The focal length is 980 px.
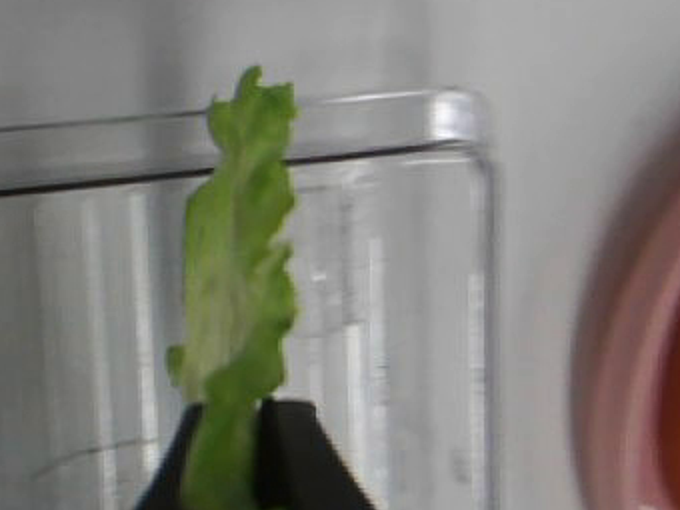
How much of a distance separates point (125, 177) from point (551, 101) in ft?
0.39

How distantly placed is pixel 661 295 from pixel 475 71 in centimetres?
7.7

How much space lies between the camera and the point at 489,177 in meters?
0.27

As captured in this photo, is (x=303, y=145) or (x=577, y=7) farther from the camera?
(x=577, y=7)

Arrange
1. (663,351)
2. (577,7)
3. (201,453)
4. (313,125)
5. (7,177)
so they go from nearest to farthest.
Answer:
(201,453) → (7,177) → (313,125) → (577,7) → (663,351)

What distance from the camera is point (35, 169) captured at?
23.0 centimetres

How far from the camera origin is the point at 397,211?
0.27m

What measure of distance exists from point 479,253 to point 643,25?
0.256 feet

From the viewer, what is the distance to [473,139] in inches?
10.64

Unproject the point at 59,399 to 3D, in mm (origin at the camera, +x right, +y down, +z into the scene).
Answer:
(-70, 36, 242)

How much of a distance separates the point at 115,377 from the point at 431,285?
89mm

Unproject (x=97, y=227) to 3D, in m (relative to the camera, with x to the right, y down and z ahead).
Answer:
(-0.060, -0.007, 0.238)

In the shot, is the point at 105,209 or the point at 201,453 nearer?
the point at 201,453

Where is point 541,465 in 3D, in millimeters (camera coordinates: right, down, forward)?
(58, 61, 297)

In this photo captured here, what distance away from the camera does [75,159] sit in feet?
0.76

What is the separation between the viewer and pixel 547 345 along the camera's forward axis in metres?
0.29

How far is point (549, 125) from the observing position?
0.28 meters

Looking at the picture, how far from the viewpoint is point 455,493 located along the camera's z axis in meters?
0.29

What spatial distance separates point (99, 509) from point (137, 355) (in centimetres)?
4.1

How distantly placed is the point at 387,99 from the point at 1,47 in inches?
3.88

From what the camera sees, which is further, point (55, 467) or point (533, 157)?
point (533, 157)

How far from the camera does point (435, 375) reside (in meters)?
0.28

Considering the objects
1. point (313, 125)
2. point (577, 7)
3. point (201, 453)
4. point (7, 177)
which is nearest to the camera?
point (201, 453)
